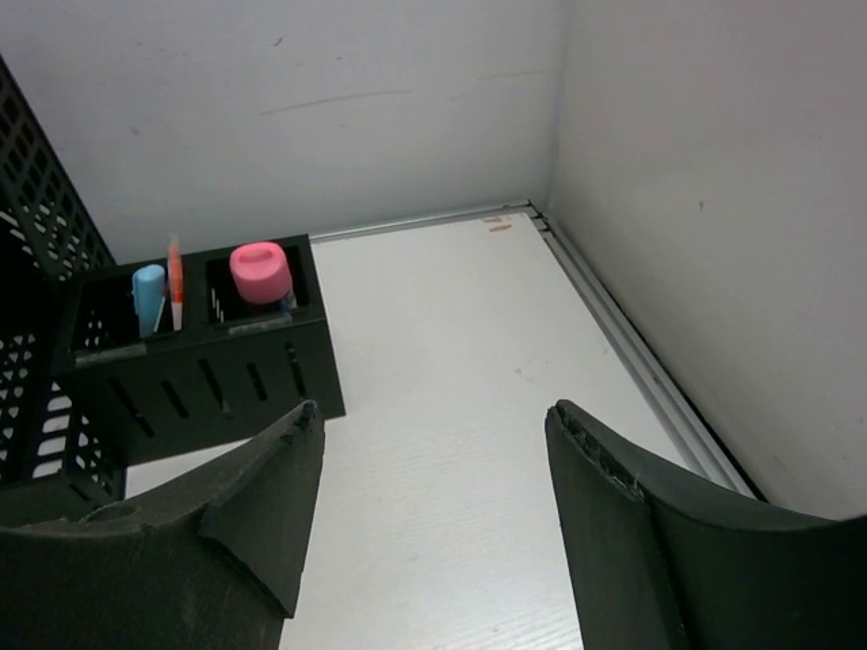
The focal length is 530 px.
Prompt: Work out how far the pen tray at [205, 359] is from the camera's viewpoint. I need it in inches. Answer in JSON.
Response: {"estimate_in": 15.1}

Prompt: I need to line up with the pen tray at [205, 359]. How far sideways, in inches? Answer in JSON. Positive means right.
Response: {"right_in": -6.6}

